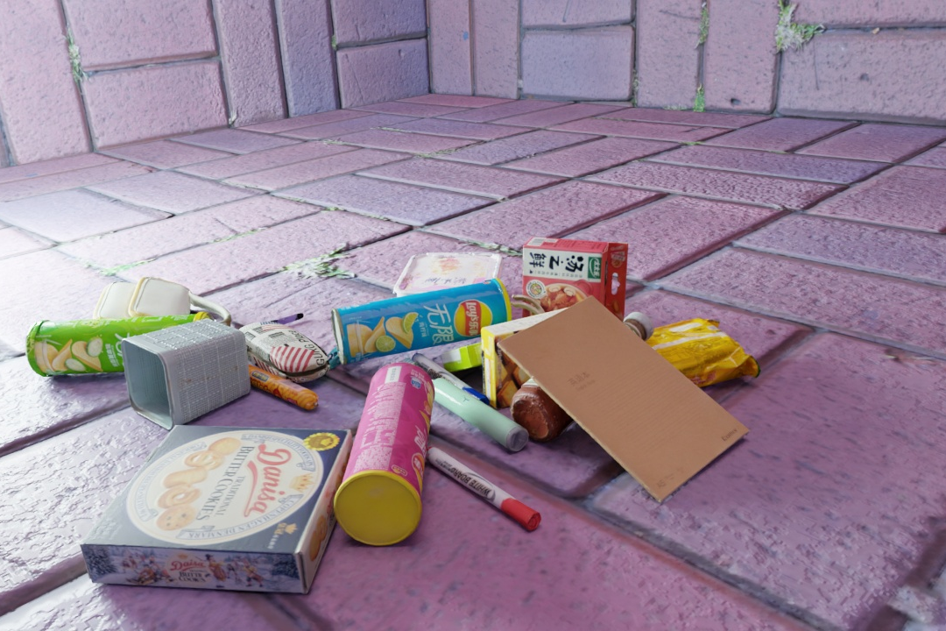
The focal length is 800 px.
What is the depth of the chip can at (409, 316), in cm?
97.7
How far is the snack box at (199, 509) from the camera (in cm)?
69.5
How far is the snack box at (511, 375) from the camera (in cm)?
88.1
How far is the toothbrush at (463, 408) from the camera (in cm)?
86.3
